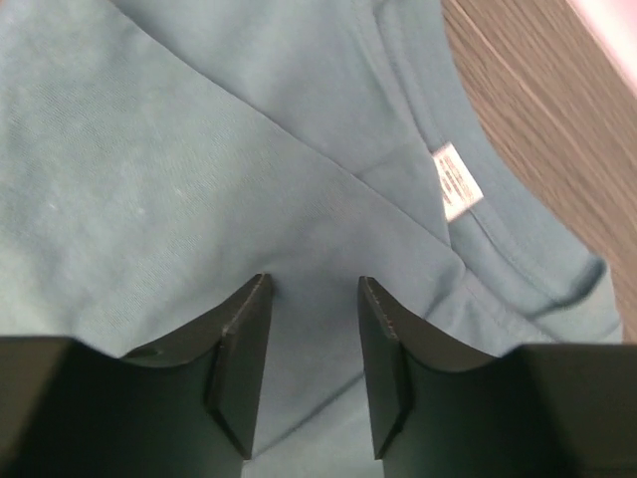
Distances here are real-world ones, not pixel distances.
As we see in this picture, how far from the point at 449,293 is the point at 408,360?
0.100 meters

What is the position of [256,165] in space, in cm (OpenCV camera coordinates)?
(-2.4, -2.7, 14.4)

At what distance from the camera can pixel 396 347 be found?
8.1 cm

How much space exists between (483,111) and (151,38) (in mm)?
132

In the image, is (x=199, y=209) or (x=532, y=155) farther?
(x=532, y=155)

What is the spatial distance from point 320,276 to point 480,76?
107 mm

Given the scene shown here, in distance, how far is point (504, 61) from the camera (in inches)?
6.43

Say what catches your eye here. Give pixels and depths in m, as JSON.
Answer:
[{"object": "white neck label", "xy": [453, 181], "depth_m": 0.162}, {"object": "shirt", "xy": [199, 149], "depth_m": 0.142}]

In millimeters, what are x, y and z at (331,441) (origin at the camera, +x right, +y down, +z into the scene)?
(5, 85, 161)

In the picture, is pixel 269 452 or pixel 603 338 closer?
pixel 269 452

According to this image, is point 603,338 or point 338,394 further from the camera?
point 603,338

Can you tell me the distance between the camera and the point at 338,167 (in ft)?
0.491

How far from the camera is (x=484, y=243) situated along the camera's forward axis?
0.168 meters

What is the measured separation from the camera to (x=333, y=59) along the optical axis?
151 mm

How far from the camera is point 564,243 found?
0.574ft

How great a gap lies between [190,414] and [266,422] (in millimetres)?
106

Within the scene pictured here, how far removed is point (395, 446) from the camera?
0.082 meters

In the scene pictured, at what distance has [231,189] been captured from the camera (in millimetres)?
144
